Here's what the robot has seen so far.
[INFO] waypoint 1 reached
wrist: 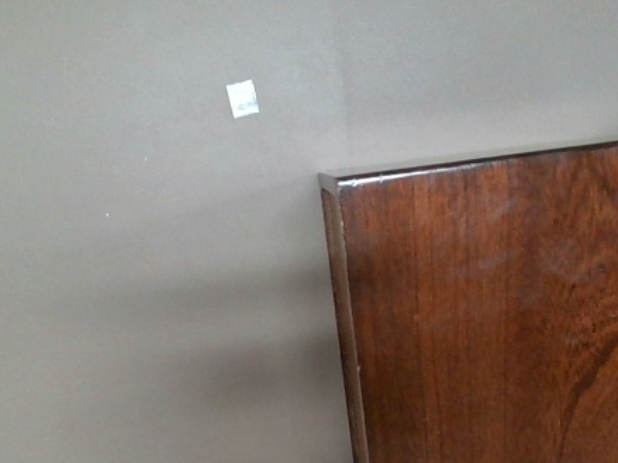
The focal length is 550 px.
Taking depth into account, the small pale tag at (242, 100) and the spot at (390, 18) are 15 cm apart.
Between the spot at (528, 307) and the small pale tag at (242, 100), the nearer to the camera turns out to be the spot at (528, 307).
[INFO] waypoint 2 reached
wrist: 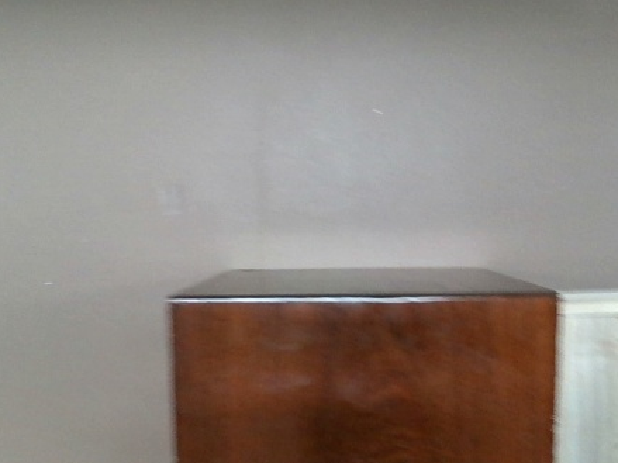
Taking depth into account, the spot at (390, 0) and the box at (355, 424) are 41 cm apart.
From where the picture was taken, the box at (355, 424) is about 36 cm away.
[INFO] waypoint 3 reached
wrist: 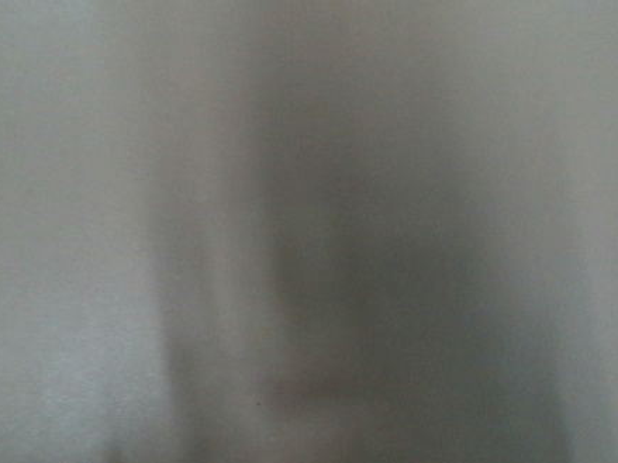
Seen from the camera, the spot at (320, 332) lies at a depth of 31 cm.
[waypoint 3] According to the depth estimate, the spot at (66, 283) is 29 cm from the camera.
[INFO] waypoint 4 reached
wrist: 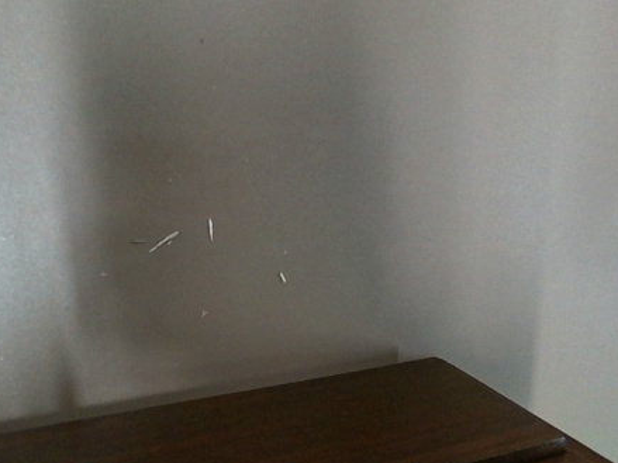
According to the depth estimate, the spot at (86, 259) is 25 cm from the camera.
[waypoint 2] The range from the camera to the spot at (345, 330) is 36 cm.
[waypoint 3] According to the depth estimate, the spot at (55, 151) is 30 cm from the camera.
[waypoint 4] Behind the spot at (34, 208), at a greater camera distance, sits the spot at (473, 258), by 9 cm.
